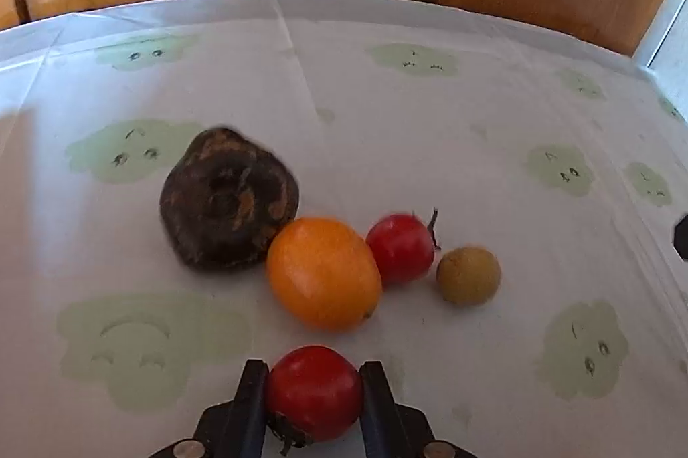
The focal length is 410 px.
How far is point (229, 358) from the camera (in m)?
0.129
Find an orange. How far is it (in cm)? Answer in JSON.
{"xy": [323, 276], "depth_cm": 12.1}
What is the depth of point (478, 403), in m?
0.131
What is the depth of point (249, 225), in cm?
13.3
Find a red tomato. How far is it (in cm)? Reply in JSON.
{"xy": [312, 390], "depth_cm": 10.1}
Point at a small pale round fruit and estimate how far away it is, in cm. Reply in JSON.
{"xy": [468, 273], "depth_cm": 14.0}
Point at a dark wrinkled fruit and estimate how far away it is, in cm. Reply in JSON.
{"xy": [227, 198], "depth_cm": 13.1}
